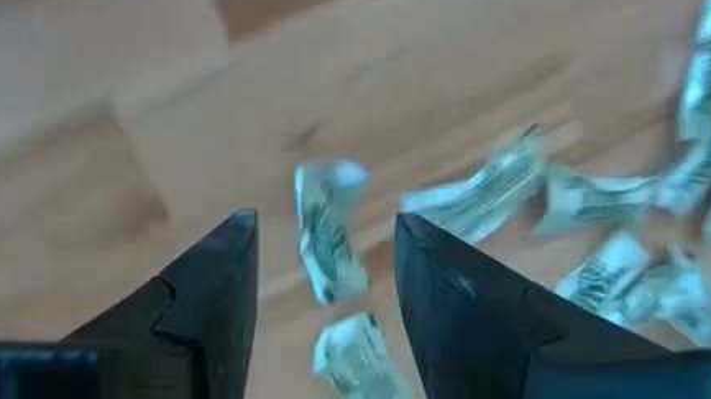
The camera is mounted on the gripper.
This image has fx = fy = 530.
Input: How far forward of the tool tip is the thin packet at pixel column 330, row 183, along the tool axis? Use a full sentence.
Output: Counting only the direction the gripper points, the thin packet at pixel column 330, row 183 is ahead of the jaw tips by 72 mm.
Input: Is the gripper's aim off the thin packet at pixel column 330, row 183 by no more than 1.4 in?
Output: yes
